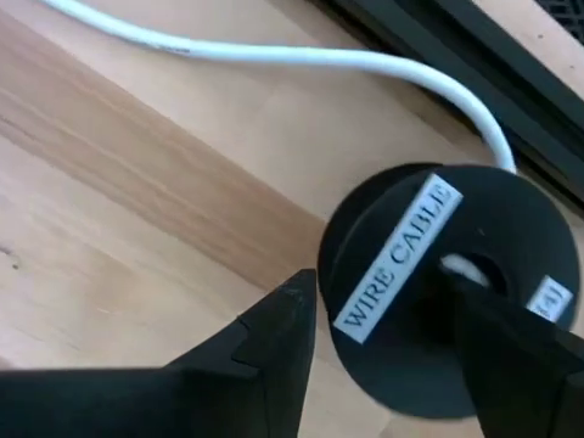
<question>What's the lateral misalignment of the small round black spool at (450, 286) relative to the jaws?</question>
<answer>right 16 mm</answer>
